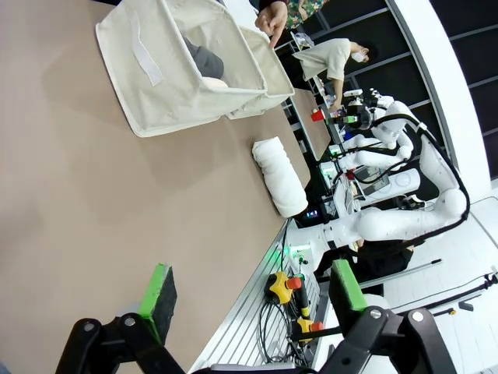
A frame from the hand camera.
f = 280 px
Query: What width must the gripper clear to close on the white towel seen at 280,176?
Result: ~8.1 centimeters
Query: Distance from the dark grey towel seen at 204,58 to the white towel seen at 280,176?
Result: ~34.5 centimeters
Query: Between the white towel seen at 280,176 and the dark grey towel seen at 204,58, which is at greater depth?
Result: The white towel
Query: Please estimate the real-world length of the white towel seen at 280,176, taking its longest visible dimension.
Result: ~21.1 centimeters
